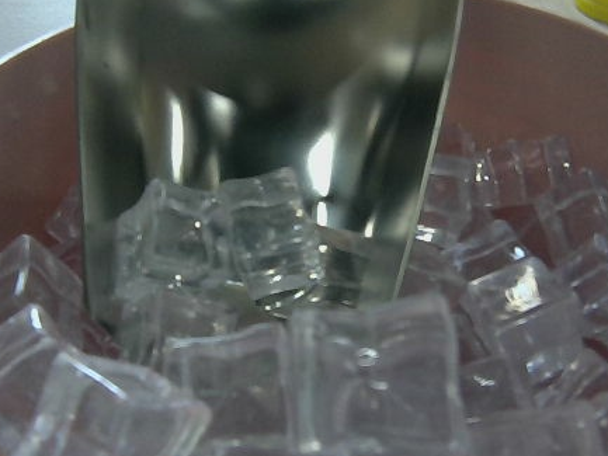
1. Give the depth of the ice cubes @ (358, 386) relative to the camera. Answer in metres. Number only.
0.124
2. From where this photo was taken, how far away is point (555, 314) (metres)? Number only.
0.154
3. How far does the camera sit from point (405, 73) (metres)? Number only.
0.178
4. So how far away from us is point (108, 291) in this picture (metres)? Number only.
0.161
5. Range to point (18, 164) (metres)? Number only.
0.185
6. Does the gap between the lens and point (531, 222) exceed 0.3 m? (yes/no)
No
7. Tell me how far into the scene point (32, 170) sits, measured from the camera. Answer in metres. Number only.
0.189
